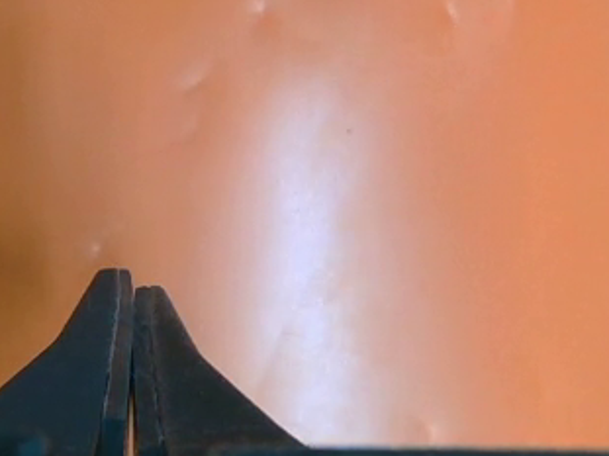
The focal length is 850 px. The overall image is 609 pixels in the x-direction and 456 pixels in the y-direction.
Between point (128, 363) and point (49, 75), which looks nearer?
point (128, 363)

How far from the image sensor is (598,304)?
0.215 meters

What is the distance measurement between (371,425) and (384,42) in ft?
0.259

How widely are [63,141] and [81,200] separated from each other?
0.011 meters

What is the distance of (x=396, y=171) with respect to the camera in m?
0.182

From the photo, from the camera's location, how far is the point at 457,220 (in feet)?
0.628

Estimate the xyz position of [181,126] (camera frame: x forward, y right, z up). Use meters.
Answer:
(0.158, -0.024, 0.019)

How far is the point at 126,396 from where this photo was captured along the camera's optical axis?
0.307 feet

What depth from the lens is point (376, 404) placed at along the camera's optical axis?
0.598ft

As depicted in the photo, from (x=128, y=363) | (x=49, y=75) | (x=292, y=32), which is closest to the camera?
(x=128, y=363)

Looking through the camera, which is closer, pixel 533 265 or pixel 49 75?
pixel 49 75

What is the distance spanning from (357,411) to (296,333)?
2.2cm

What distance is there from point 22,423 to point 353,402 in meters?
0.107

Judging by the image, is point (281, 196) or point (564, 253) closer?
point (281, 196)

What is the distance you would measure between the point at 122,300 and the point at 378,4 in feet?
0.286

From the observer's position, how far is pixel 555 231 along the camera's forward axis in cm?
20.7

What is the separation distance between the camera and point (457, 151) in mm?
190

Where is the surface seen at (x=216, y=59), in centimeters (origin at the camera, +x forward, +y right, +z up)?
(16.0, -1.7, 3.2)

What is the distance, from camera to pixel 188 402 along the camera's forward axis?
0.294ft

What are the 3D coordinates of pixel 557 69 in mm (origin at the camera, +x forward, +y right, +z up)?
(204, 55, 36)

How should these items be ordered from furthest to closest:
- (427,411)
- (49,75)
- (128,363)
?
(427,411), (49,75), (128,363)

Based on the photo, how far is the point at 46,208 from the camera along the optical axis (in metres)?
0.146

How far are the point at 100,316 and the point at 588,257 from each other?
0.437 ft
